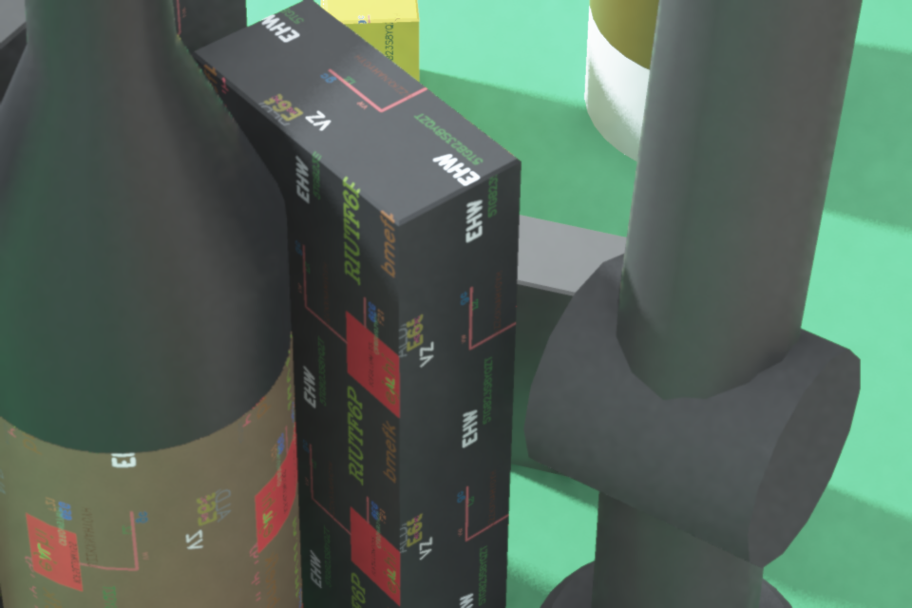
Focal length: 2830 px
Comparing how far the point at (x=100, y=299) and the point at (x=322, y=352) are from the camera, the nearer is the point at (x=100, y=299).
Between the point at (x=100, y=299) and the point at (x=444, y=136), the distance is 0.101 m.
In this image, the depth of the point at (x=493, y=438) is roughly 0.721 m.
Seen from the camera, of the point at (x=865, y=4) and the point at (x=348, y=434) the further one is the point at (x=865, y=4).
As far as I can tell, the point at (x=444, y=136) is 0.669 m from the camera.
The point at (x=781, y=211) lies at roughly 0.632 m from the camera.
The point at (x=781, y=211) lies at a distance from the point at (x=865, y=4) of about 0.401 m.
